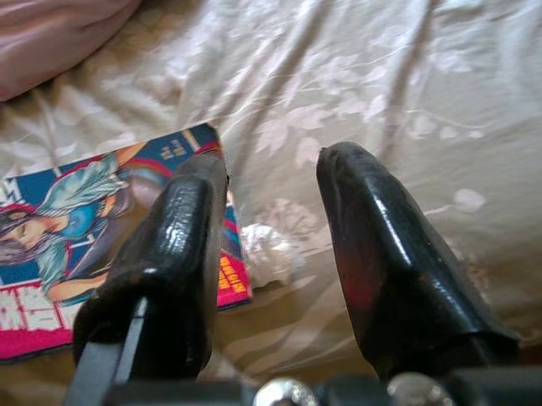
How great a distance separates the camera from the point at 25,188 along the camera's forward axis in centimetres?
28.8

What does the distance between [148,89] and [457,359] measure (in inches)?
14.00

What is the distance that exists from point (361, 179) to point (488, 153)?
277mm

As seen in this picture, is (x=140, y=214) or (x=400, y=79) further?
(x=400, y=79)

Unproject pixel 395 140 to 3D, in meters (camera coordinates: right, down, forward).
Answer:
(0.110, -0.053, 0.303)

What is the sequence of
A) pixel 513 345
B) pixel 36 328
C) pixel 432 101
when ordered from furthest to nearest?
pixel 432 101
pixel 36 328
pixel 513 345

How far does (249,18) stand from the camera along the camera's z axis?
1.274 ft

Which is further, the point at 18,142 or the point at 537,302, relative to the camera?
the point at 18,142

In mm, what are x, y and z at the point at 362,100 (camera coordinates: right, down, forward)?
(86, -95, 325)

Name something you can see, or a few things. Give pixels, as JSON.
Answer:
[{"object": "small crumpled clear wrapper", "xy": [269, 248]}]

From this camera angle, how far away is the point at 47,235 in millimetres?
268

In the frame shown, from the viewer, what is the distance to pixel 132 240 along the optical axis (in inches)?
2.83

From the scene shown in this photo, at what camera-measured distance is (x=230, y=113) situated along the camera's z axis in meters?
0.325

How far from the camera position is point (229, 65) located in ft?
1.164

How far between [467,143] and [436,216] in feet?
0.258

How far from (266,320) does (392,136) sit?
191 mm

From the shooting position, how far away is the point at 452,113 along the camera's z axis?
31.2 cm

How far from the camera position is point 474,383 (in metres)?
0.054
